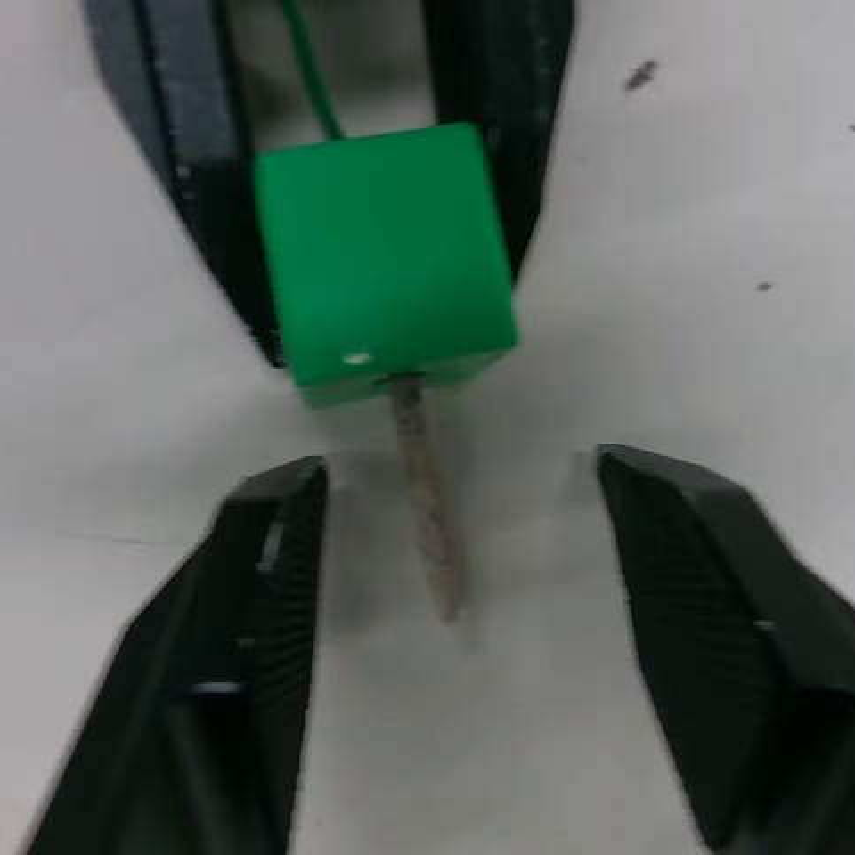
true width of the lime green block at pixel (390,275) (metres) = 0.027
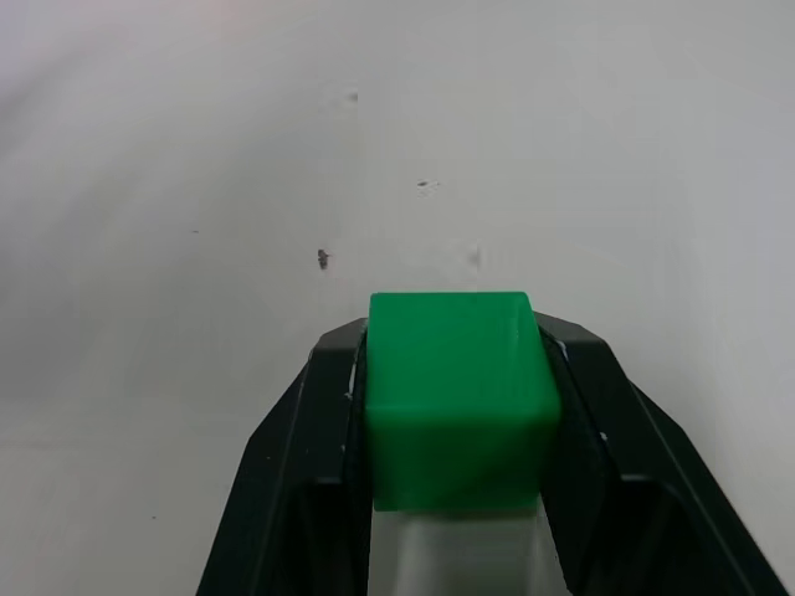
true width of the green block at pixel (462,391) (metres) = 0.027
